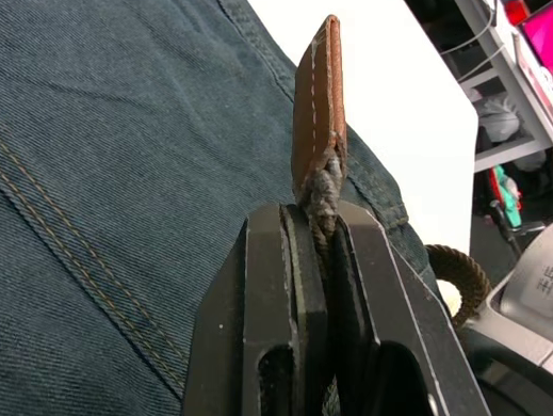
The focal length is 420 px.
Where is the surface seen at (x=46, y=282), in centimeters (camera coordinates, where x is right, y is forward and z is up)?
(-7.2, 13.1, -2.3)

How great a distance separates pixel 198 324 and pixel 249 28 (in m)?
0.230

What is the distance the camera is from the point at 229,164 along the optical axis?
0.201 metres

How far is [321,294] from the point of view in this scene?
65 millimetres

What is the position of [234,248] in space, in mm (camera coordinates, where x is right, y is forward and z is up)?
(-7, 73, -7)

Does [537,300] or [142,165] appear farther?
[142,165]

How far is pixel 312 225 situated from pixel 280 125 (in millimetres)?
169

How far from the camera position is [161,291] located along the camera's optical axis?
0.155 metres

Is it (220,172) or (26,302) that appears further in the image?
(220,172)

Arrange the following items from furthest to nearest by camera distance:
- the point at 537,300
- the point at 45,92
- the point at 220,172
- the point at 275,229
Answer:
the point at 220,172 → the point at 45,92 → the point at 537,300 → the point at 275,229

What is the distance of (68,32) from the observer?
170mm

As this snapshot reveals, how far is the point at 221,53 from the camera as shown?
22.8 cm

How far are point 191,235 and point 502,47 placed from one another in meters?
1.042

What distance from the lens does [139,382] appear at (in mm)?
140

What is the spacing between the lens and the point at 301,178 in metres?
0.080

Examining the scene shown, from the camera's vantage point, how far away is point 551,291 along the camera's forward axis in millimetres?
122

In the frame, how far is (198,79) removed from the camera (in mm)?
209

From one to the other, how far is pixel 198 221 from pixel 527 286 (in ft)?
0.402

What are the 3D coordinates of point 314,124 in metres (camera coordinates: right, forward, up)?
(0.007, 0.080, 0.016)

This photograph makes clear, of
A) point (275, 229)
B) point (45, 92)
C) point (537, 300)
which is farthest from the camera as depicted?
point (45, 92)

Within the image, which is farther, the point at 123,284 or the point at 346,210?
the point at 123,284

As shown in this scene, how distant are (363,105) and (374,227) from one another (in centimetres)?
28.6

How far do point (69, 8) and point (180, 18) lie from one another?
0.058 m
